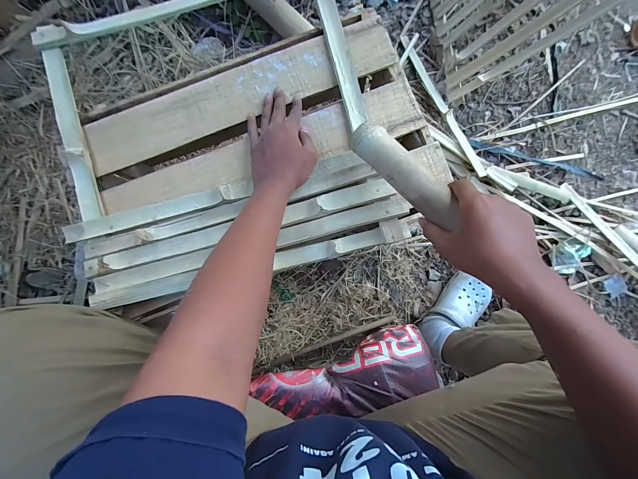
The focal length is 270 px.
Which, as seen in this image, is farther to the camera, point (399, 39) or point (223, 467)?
point (399, 39)

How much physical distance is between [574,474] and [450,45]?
94.6cm

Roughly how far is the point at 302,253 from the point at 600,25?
1.117m

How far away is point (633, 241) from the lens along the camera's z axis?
68.0cm

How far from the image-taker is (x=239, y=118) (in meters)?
0.460

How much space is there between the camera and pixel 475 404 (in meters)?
0.372

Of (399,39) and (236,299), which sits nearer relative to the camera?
(236,299)

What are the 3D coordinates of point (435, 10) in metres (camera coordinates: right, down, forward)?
(0.347, -0.684, 0.811)

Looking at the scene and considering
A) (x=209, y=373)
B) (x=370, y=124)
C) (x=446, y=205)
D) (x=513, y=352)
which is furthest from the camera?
(x=513, y=352)

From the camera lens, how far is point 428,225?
34.7 centimetres

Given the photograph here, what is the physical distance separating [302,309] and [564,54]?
1.051 m

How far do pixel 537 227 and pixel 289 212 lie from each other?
2.304ft

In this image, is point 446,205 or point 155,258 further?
point 155,258

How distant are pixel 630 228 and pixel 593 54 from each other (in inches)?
20.20

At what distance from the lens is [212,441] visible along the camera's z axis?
173mm

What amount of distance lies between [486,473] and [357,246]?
314mm

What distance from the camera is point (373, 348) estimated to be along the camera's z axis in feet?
1.766

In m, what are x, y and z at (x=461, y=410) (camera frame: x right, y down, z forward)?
(0.197, 0.236, 0.376)

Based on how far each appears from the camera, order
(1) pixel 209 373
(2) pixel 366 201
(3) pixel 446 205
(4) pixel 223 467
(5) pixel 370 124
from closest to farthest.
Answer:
(4) pixel 223 467, (1) pixel 209 373, (3) pixel 446 205, (5) pixel 370 124, (2) pixel 366 201

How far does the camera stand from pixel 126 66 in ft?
2.698

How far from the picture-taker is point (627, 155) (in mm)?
770

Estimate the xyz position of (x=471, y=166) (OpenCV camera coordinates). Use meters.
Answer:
(0.413, -0.198, 0.735)

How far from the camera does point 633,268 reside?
0.703m
